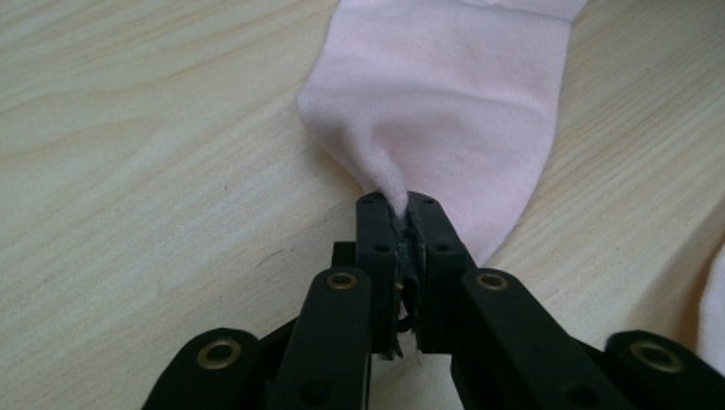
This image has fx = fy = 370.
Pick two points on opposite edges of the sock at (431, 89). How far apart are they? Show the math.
True span ≈ 8.0 cm
Opposite edges: (325, 43), (551, 141)
Apparent span = √((551 − 325)² + (141 − 43)²) = 246 px
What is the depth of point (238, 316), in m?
0.104
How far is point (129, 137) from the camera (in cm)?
11.8
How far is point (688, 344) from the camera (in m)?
0.111
